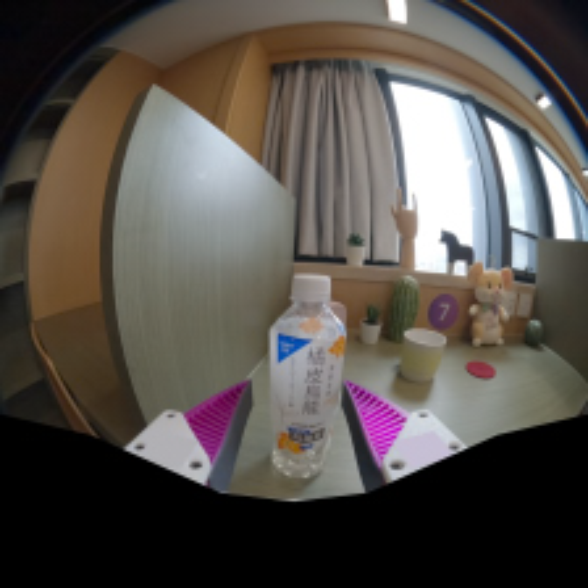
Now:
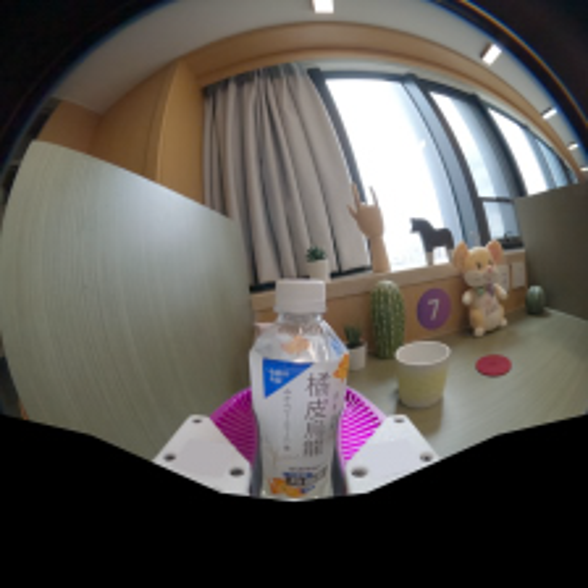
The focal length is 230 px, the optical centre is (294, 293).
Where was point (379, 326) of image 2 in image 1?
[395, 312]
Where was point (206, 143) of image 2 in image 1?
[269, 117]
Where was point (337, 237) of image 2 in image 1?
[374, 230]
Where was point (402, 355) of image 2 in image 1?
[408, 335]
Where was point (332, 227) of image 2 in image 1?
[372, 220]
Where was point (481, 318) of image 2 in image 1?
[481, 331]
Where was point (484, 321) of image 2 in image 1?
[483, 334]
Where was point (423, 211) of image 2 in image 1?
[456, 225]
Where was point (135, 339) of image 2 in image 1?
[221, 272]
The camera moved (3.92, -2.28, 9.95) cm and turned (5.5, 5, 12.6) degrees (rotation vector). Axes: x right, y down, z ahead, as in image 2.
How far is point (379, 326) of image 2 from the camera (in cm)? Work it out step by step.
In image 1: (395, 312)
Lens distortion: too large to triangulate
Depth by eye: about 50.3 cm
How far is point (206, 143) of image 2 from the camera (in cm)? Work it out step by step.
In image 1: (269, 117)
Lens distortion: too large to triangulate
Depth by eye: about 94.1 cm
